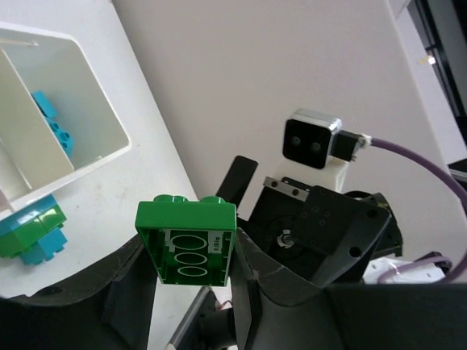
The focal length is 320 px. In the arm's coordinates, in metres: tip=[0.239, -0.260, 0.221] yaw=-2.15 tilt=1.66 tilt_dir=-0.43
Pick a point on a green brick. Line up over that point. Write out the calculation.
Green brick: at (186, 242)
Spot straight below the gripper: left of the image
Error right in the image ~ -0.019 m (measured in the arm's xy plane; from this camera angle, the point appears right of the landing spot)
Error up in the image ~ -0.023 m
Image right, in the arm's axes = (cos(yaw), sin(yaw)) = (cos(-2.15), sin(-2.15)) = (-0.547, -0.837)
Image up, in the arm's axes = (-sin(yaw), cos(yaw)) = (0.837, -0.547)
Move = error right * image right + error up * image up = -0.019 * (-0.547, -0.837) + (-0.023) * (0.837, -0.547) = (-0.009, 0.028) m
Goal = tip + move = (0.239, -0.260) + (-0.009, 0.028) = (0.230, -0.232) m
Length of the move = sqrt((-0.009)**2 + 0.028**2) = 0.029 m
Lined up before the move (within 0.02 m)? 0.029 >= 0.02, so no
